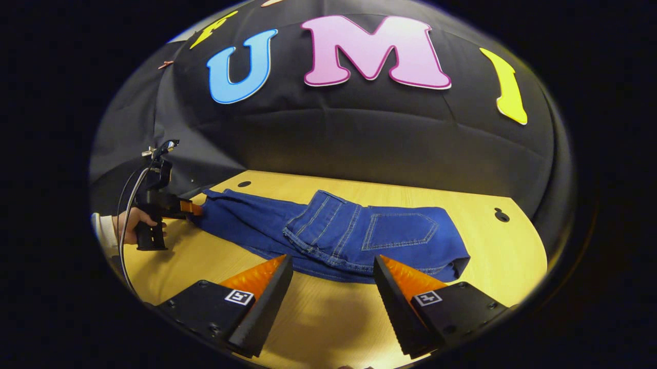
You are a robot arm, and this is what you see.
[request] What's the depth of the spot at (230, 166) in this frame in inches? Number only.
[reply] 25.8
[request] What's the depth of the spot at (414, 282) in this frame in inches? Number only.
[reply] 3.4
[request] What's the depth of the spot at (279, 193) in this frame in inches? Number only.
[reply] 18.2
[request] What's the depth of the spot at (353, 173) in this frame in inches? Number only.
[reply] 19.1
[request] What's the depth of the spot at (272, 168) in this frame in inches? Number only.
[reply] 23.0
[request] What's the depth of the spot at (244, 169) in this frame in inches? Number only.
[reply] 25.6
